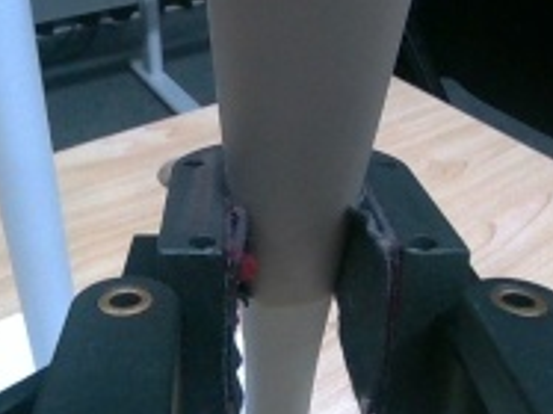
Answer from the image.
- Range to the white utensil handle at pixel column 314, row 48 (cm)?
- Approx. 6.8 cm
- At what distance from the camera does the spot at pixel column 368, row 48 appear (cm)?
- Approx. 7.0 cm
- In three-dimensional space, how far apart are the spot at pixel column 368, row 48 and the white utensil handle at pixel column 314, row 48 (cm)?
- Approx. 0.6 cm
- Could you figure out which of the spot at pixel column 22, row 252 and the spot at pixel column 187, row 303 is farther away?
- The spot at pixel column 22, row 252
- For the log: distance between the spot at pixel column 513, row 146 and the spot at pixel column 323, row 104 (cm)?
- Approx. 50.0 cm
- What's the range from the camera to the spot at pixel column 69, row 72 (cm)?
- Approx. 188.8 cm
- Which has the lower depth value, the spot at pixel column 323, row 104 or the spot at pixel column 513, row 146?
- The spot at pixel column 323, row 104
- I'd like to know the distance between the spot at pixel column 453, row 99 and the spot at pixel column 187, row 303. In cm, please.
- Approx. 180.2 cm
